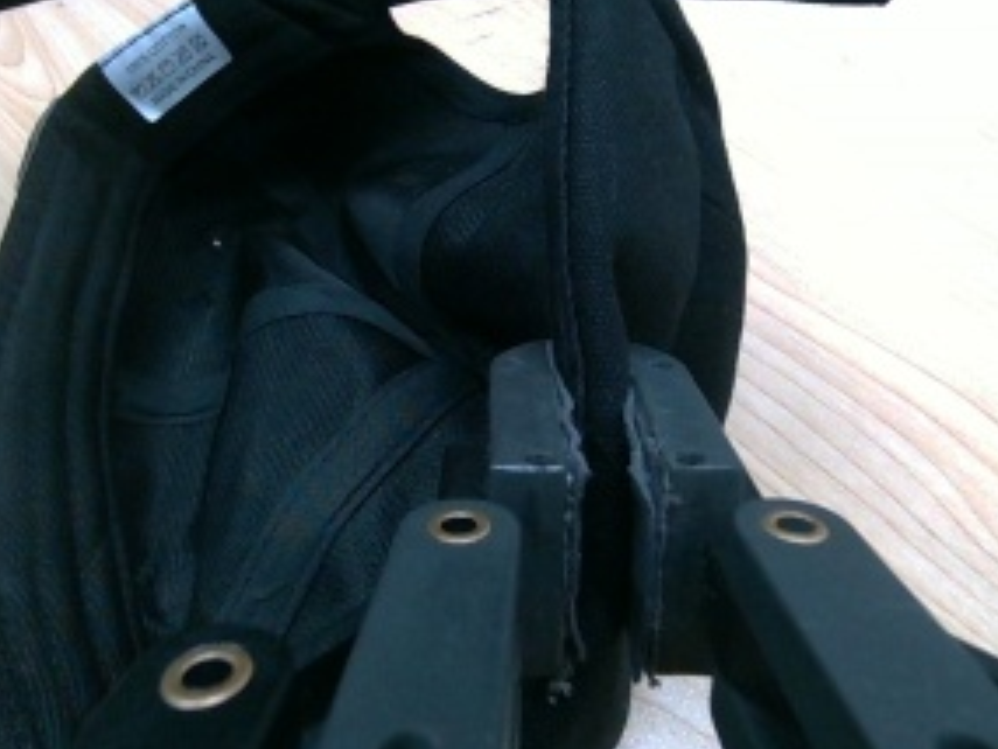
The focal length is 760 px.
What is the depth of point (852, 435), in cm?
19.6
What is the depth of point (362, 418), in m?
0.16
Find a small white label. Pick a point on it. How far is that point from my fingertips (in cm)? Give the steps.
Where the fingertips would meet: at (573, 415), depth ≈ 11.2 cm
Small white label: at (166, 61), depth ≈ 19.6 cm
Ahead = object depth − fingertip depth = 19.6 − 11.2 = 8.4 cm
Right of the fingertips ≈ -9.9 cm
Down from the fingertips ≈ -8.6 cm
Distance = √(ahead² + right² + down²) = √(8.4² + (-9.9)² + (-8.6)²) = 15.6 cm
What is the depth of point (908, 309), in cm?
22.7
